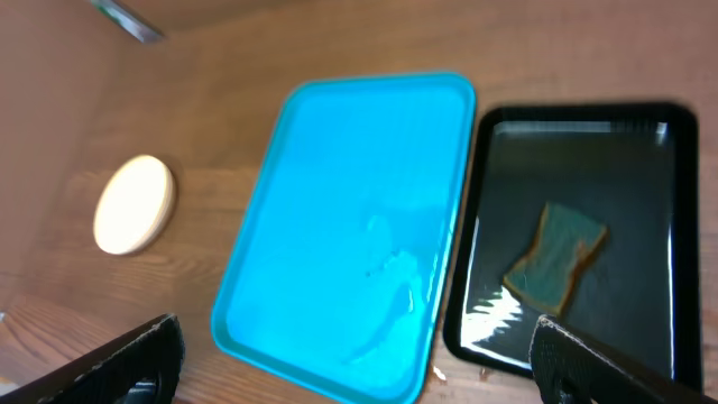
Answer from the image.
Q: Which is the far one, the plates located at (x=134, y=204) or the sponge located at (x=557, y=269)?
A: That would be the plates.
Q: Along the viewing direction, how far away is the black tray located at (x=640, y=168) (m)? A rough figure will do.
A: Around 0.34 metres.
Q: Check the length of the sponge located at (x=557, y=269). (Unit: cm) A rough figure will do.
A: It measures roughly 10 centimetres.
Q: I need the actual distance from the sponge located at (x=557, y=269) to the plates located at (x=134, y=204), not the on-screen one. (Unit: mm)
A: About 668 millimetres apart.
